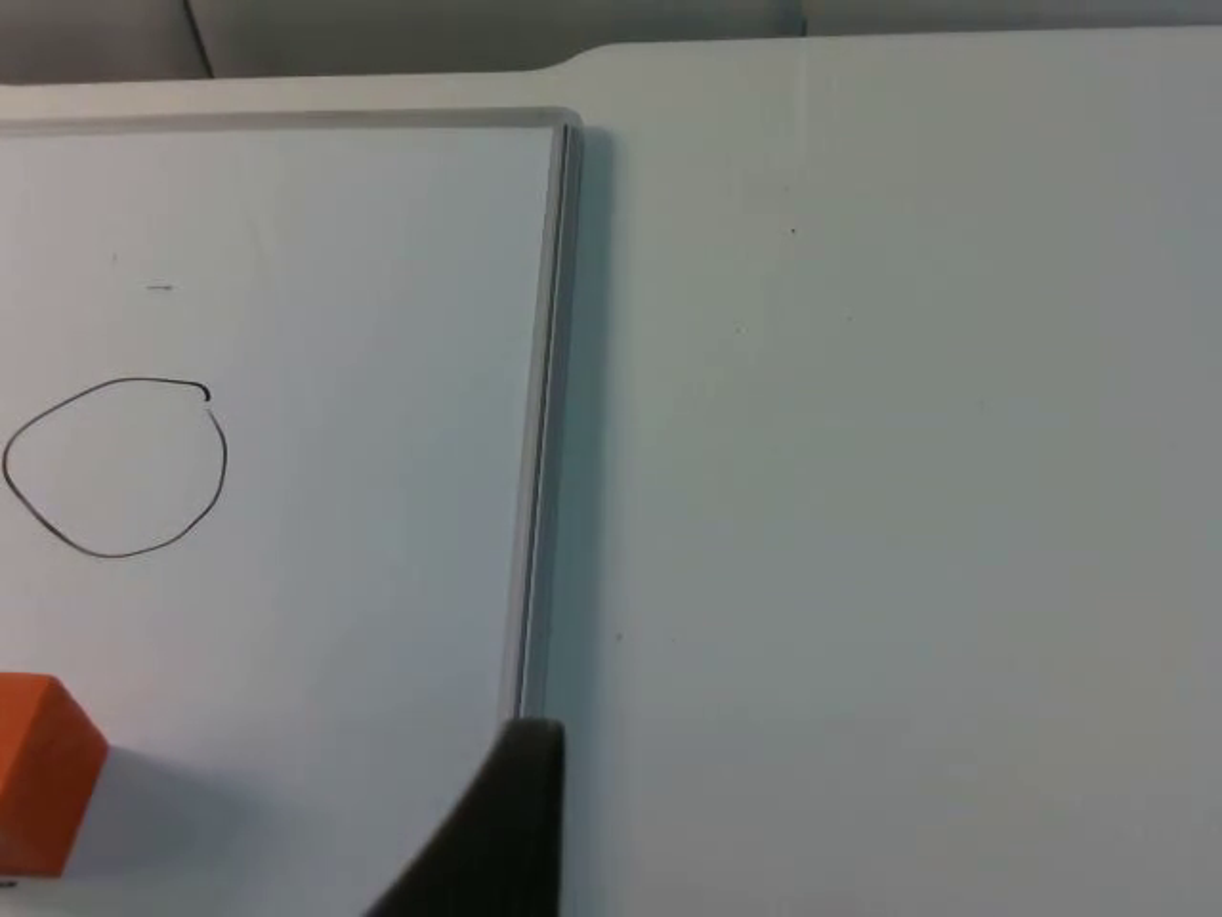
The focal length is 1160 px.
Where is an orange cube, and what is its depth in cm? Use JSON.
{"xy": [41, 768], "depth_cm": 37.0}
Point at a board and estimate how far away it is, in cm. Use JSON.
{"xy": [344, 249], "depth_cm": 59.2}
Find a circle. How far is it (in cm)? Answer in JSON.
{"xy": [115, 470], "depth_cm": 50.0}
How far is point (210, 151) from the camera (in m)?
0.654
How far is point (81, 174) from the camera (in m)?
0.647
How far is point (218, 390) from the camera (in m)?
0.529
